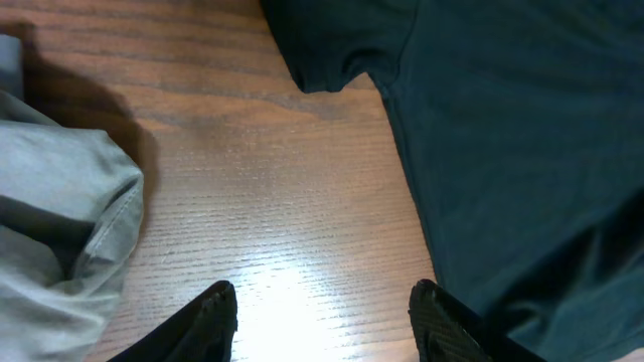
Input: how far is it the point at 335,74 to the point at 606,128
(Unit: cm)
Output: approximately 25 centimeters
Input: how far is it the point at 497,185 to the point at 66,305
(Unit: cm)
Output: approximately 28 centimeters
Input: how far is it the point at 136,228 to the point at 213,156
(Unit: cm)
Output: approximately 6 centimeters
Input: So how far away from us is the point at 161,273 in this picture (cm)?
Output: approximately 20 centimeters
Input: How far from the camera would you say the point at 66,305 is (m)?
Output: approximately 0.13 meters
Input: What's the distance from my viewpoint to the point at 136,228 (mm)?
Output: approximately 156 millimeters
